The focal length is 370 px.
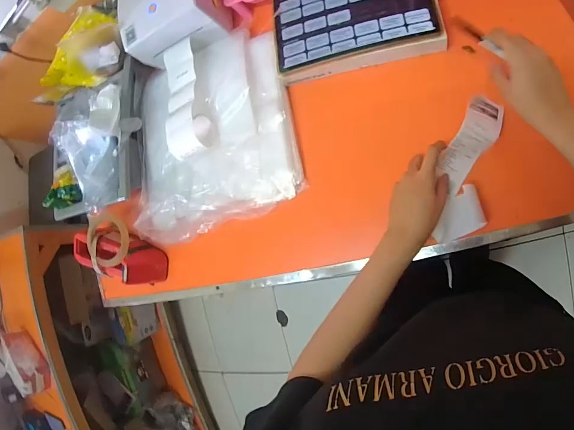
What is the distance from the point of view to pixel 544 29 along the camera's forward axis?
0.464 m

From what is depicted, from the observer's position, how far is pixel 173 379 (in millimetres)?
1606

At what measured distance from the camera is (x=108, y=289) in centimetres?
80.2

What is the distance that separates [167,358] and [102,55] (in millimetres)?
1437

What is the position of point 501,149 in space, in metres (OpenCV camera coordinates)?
(0.332, -0.103, 0.500)

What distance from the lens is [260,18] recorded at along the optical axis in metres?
0.617

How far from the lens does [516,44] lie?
31.4cm

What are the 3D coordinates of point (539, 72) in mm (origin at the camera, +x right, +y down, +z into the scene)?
(255, -152, 296)

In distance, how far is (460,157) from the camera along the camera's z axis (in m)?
0.466

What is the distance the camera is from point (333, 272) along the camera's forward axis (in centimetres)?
54.6

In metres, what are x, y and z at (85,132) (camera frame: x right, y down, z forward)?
(-0.418, -0.150, 0.646)

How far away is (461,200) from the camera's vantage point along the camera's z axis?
0.461 meters

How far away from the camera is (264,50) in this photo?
1.927ft
